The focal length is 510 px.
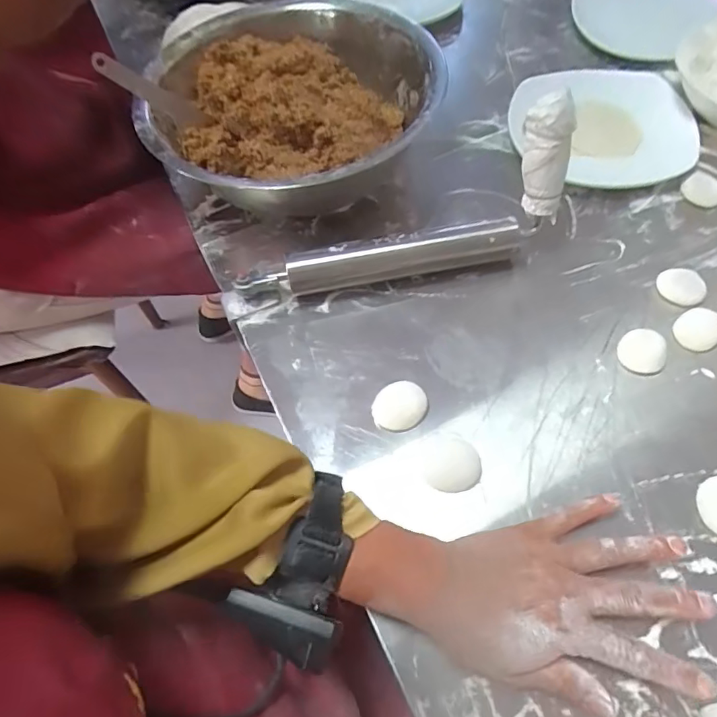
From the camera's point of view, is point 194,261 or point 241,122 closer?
point 241,122

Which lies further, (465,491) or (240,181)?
(240,181)

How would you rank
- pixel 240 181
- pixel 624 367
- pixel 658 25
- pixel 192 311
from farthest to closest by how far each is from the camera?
1. pixel 192 311
2. pixel 658 25
3. pixel 240 181
4. pixel 624 367

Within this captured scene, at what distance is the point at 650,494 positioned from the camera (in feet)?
1.150

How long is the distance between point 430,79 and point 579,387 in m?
0.304

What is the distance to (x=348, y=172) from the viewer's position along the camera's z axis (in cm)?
43.0

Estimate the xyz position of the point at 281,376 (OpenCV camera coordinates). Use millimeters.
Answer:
(-64, 15, 432)

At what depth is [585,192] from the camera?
19.71 inches

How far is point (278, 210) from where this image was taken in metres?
0.516

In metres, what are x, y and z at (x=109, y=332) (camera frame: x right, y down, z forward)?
(-0.332, -0.033, 0.705)

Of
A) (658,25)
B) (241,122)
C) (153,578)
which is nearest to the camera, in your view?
(153,578)

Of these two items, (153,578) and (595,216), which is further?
(595,216)

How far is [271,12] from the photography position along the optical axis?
0.593m

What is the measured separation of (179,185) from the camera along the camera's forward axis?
0.566 m

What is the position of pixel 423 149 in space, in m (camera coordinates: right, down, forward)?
(0.071, -0.226, 0.566)

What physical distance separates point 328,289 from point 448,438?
172 mm

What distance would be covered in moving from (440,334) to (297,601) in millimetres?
242

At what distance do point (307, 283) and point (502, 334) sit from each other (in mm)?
173

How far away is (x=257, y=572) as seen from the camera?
278 mm

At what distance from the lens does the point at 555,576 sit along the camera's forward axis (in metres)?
0.301

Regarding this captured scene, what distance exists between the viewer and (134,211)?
2.206 feet

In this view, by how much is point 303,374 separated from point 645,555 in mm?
278

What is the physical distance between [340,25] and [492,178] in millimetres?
239
